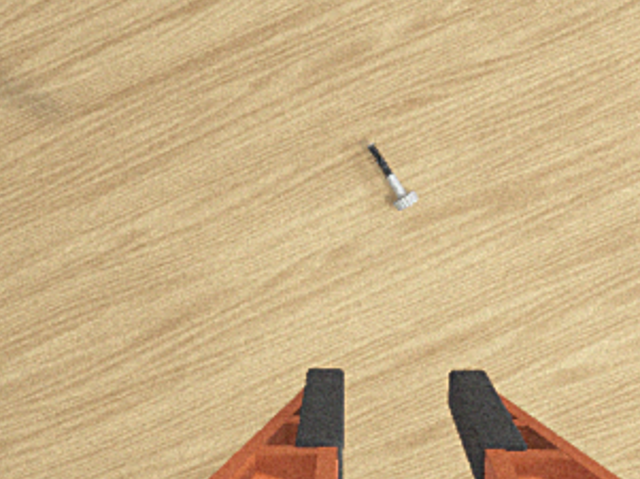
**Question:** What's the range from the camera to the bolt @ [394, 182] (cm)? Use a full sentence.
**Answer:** From the lens, the bolt @ [394, 182] is about 35.0 cm away.

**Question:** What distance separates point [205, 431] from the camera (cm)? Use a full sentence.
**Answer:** The z-distance from the camera to point [205, 431] is 38.2 cm.

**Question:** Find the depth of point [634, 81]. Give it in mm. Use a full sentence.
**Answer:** In camera coordinates, point [634, 81] has a depth of 347 mm.

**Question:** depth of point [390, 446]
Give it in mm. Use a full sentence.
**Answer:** The distance between the lens and point [390, 446] is 380 mm.

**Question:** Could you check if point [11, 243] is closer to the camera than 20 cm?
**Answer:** No

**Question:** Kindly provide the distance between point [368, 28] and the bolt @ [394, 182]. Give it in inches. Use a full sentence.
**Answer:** The actual distance between point [368, 28] and the bolt @ [394, 182] is close to 2.9 in.

